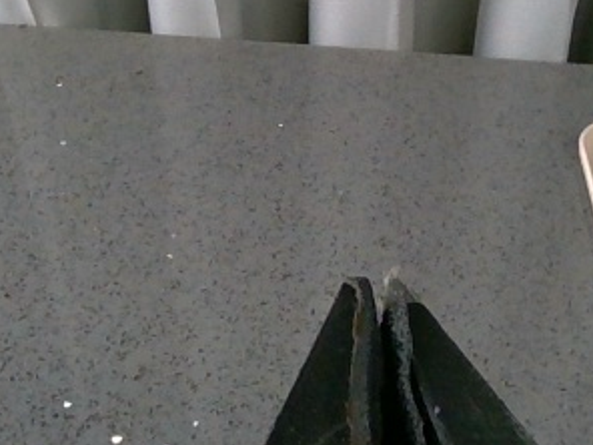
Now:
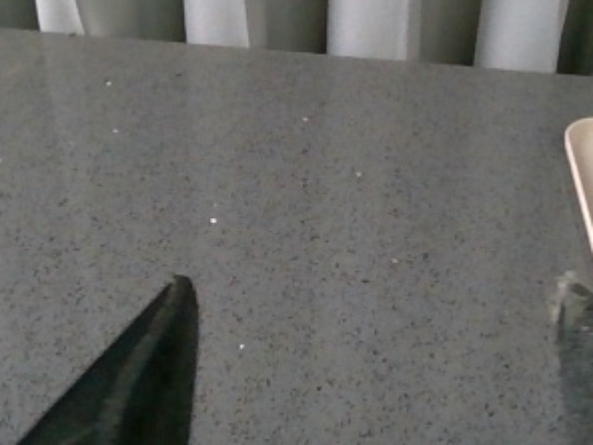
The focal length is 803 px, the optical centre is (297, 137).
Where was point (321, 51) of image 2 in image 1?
[302, 38]
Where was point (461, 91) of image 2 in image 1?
[460, 86]
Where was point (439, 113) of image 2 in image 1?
[435, 114]
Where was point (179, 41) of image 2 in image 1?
[142, 30]
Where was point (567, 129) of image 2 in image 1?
[582, 133]
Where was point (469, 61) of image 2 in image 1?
[469, 48]
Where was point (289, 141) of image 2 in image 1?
[261, 152]
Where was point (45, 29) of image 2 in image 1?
out of view
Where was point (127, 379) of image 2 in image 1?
on the gripper
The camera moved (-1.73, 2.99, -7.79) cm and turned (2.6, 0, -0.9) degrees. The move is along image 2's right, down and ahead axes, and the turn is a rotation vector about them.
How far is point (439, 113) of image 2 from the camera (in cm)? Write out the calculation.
In image 1: (435, 114)
Lens distortion: small
With the camera's turn undone = (435, 114) rotated by (-2.6, 0, 0.9) degrees = (435, 153)
Parallax in y = 153 − 113 = 40 px
Pixels from centre = 153 − 137 = 16 px
Depth = (focal length × move down − pixels from centre × move ahead) / parallax = (803 × 2.99 − 16 × (-7.79)) / 40 = (2400.97 − (-124.64)) / 40 = 2525.61 / 40 = 63.1 cm
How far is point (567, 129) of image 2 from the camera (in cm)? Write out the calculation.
In image 1: (582, 133)
Lens distortion: small
With the camera's turn undone = (582, 133) rotated by (-2.6, 0, 0.9) degrees = (582, 174)
Parallax in y = 174 − 129 = 45 px
Pixels from centre = 174 − 137 = 37 px
Depth = (focal length × move down − pixels from centre × move ahead) / parallax = (803 × 2.99 − 37 × (-7.79)) / 45 = (2400.97 − (-288.23)) / 45 = 2689.2 / 45 = 59.8 cm
